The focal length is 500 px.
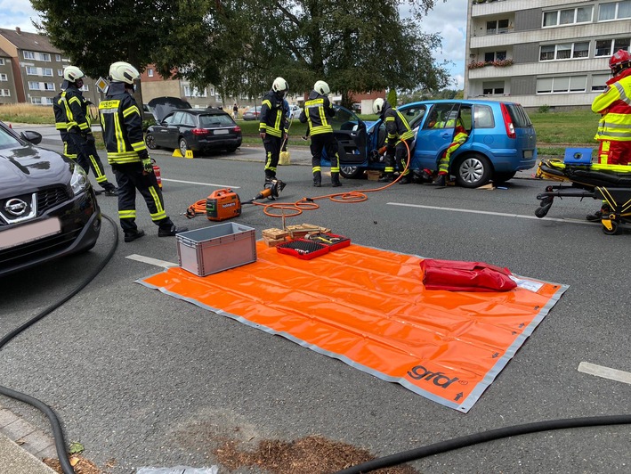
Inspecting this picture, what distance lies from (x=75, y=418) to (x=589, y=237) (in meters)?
6.01

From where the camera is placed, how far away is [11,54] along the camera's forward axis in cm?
7889

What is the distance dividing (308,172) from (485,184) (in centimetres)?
494

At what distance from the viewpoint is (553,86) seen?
42.0 m

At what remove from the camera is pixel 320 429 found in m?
2.72

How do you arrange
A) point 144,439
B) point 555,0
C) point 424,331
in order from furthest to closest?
point 555,0, point 424,331, point 144,439

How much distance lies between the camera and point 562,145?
15.5m

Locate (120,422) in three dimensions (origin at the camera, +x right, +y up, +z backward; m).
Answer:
(-1.10, -1.05, -2.82)

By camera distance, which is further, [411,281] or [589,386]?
[411,281]

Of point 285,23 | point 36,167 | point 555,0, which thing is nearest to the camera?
point 36,167

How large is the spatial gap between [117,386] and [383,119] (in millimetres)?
8562

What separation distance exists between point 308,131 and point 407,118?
216 cm

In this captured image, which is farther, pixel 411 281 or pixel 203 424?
pixel 411 281

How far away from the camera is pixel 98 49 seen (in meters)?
22.6

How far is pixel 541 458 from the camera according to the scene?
2.44 meters

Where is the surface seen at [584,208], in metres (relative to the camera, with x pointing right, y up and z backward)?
(4.25, 0.44, -7.88)

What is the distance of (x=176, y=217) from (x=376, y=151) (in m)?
5.06

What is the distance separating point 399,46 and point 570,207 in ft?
72.3

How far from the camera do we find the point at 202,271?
5.05 m

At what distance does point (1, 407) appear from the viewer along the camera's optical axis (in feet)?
9.82

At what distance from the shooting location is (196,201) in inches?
360

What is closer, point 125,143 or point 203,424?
point 203,424

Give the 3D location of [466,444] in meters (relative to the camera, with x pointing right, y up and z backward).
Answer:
(0.77, -1.06, -2.54)
